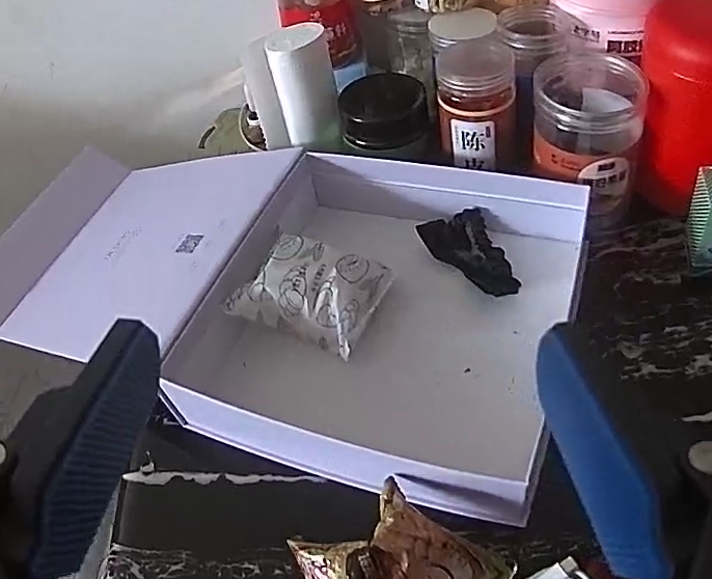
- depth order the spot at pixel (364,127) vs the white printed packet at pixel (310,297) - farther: the spot at pixel (364,127)
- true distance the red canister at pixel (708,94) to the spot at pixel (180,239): 40.2 centimeters
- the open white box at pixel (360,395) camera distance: 41.7 centimeters
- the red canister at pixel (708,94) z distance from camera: 38.1 centimeters
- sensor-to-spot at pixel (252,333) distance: 46.2 centimeters
